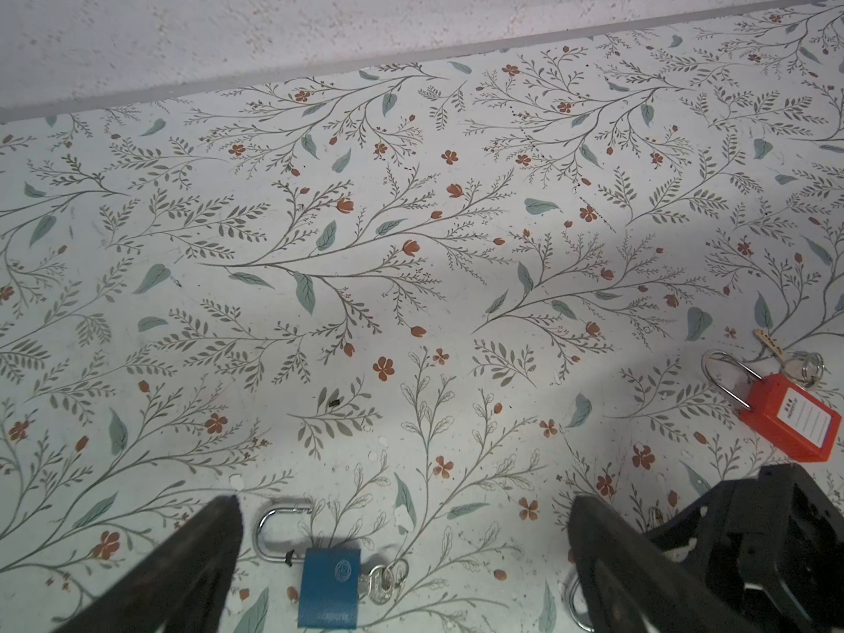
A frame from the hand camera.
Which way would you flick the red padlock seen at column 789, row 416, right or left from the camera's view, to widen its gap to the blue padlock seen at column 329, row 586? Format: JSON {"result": "right"}
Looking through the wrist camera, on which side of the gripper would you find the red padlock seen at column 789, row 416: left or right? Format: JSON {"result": "right"}
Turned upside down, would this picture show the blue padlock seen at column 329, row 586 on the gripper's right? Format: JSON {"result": "yes"}
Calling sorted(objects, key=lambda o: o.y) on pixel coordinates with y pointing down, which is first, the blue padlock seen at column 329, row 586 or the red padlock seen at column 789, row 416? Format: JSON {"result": "the red padlock"}
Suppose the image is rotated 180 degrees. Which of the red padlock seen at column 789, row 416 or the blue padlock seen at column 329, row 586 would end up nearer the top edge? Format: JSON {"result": "the blue padlock"}
